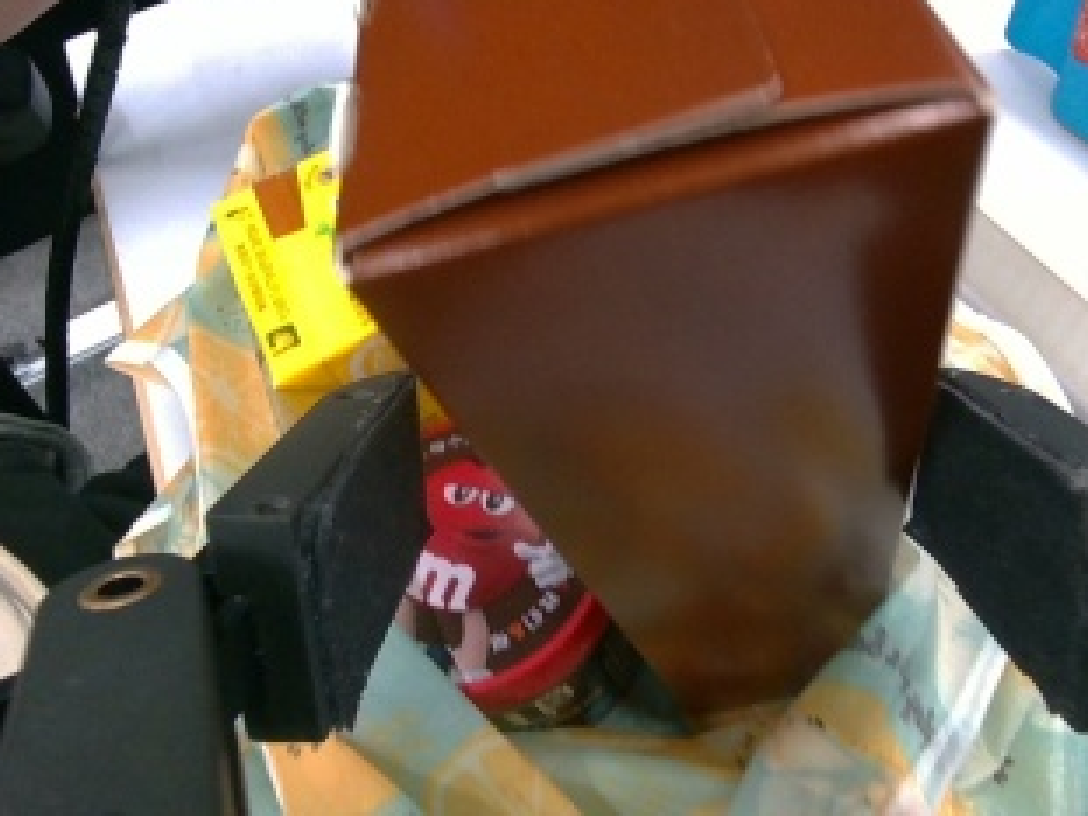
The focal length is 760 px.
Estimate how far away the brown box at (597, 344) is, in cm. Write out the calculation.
True span ≈ 4.6 cm
Edge pixels: (400, 344), (939, 344)
Span in pixels = 939 - 400 = 539 px
Depth = focal length × true span / span in pixels = 760 × 4.6 / 539 = 6.5 cm
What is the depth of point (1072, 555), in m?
0.072
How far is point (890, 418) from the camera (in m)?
0.076
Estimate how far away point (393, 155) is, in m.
0.065
